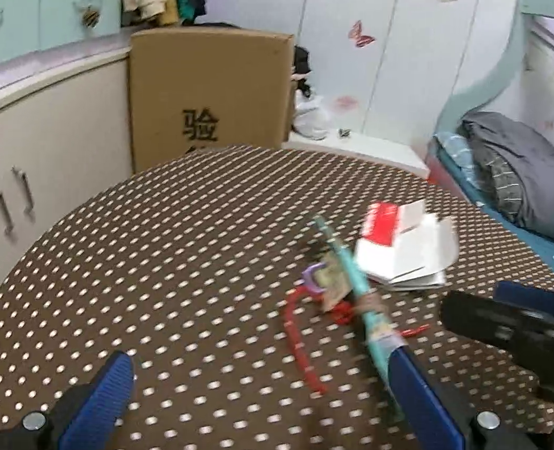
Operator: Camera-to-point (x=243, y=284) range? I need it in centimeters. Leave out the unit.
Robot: 21.2
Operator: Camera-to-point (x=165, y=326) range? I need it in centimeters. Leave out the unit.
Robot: 17.4
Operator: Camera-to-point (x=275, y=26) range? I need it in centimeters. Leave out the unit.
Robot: 129.6
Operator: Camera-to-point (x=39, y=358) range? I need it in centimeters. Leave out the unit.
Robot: 13.7
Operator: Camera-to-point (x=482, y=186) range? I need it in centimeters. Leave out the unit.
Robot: 115.5
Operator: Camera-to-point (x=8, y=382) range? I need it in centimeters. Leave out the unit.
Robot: 11.8
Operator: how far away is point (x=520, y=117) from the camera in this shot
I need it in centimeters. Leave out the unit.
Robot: 136.4
